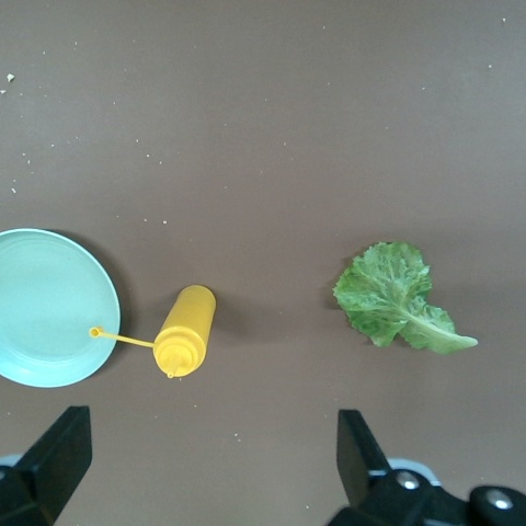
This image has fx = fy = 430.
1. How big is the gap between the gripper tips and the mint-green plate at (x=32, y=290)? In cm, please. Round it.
Approx. 43cm.
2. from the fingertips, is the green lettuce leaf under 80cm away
Yep.
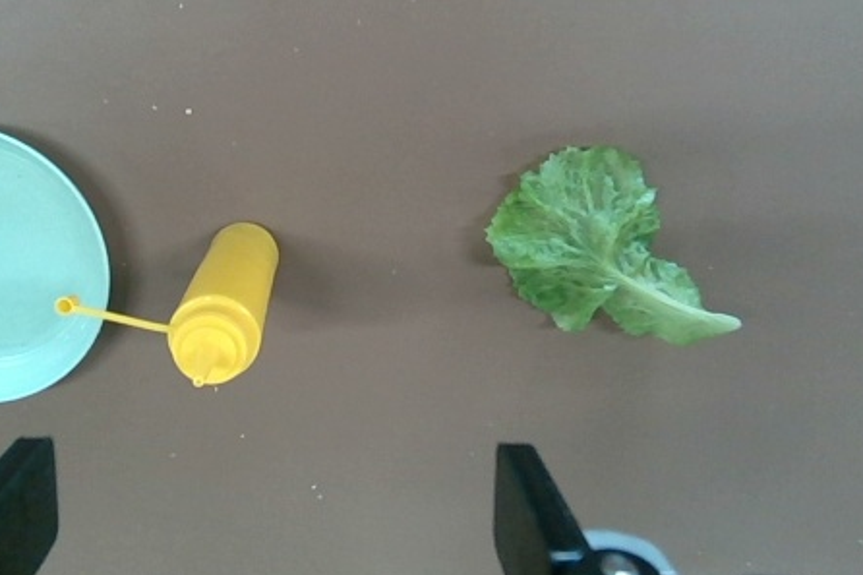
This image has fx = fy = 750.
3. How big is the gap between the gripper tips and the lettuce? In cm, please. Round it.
Approx. 37cm.
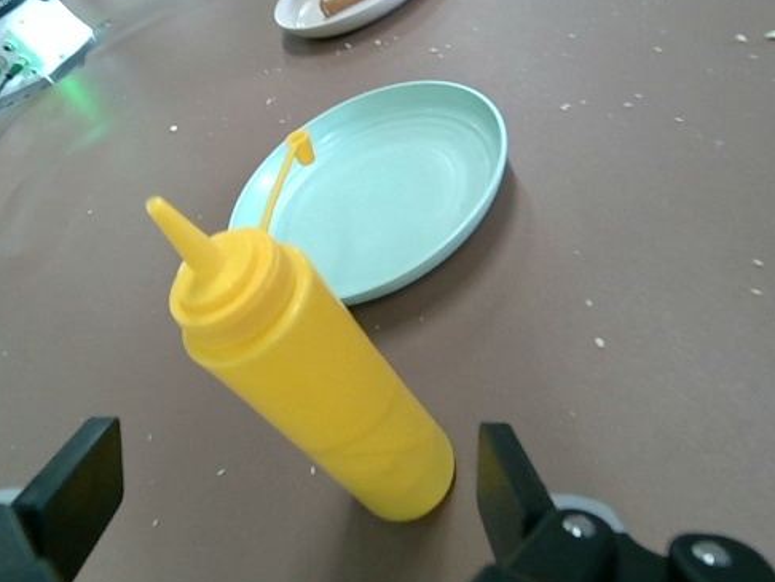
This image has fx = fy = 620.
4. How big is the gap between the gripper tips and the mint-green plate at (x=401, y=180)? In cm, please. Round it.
Approx. 27cm.
